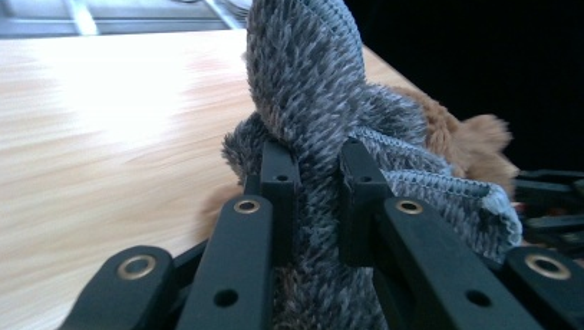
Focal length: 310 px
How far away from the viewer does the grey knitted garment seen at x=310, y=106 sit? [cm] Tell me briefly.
It's about 10.0 cm away.

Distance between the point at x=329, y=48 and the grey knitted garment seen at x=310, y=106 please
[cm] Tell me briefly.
~1.9 cm

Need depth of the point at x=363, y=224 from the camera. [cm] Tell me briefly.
8.6 cm or so.

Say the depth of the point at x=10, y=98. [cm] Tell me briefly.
The point at x=10, y=98 sits about 28.6 cm away.

